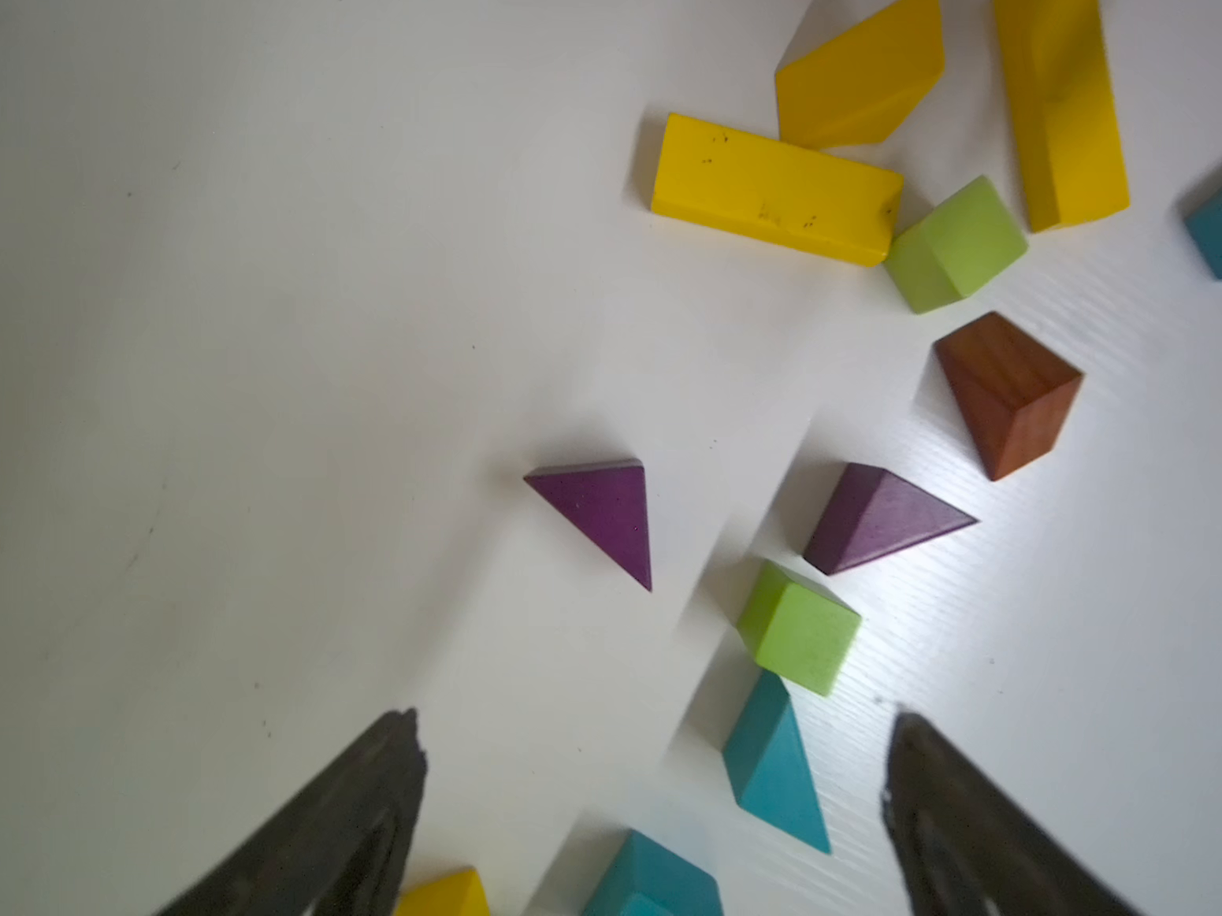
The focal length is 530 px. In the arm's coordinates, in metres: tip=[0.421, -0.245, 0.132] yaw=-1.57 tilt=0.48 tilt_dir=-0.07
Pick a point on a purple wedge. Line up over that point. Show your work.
Purple wedge: pixel (601, 509)
Going straight down, the gripper lands at: (643, 590)
Error right in the image ≈ -0.015 m
Error up in the image ≈ 0.028 m
Image right, in the arm's axes = (cos(yaw), sin(yaw)) = (cos(-1.57), sin(-1.57)) = (0.001, -1.000)
Image up, in the arm's axes = (-sin(yaw), cos(yaw)) = (1.000, 0.001)
Move = error right × image right + error up × image up = -0.015 × (0.001, -1.000) + 0.028 × (1.000, 0.001) = (0.028, 0.015) m
Goal = tip + move = (0.421, -0.245) + (0.028, 0.015) = (0.449, -0.230) m
Distance to move = √(0.028² + 0.015²) = 0.032 m
Already lined up (within 0.02 m)? 0.032 ≥ 0.02, so no
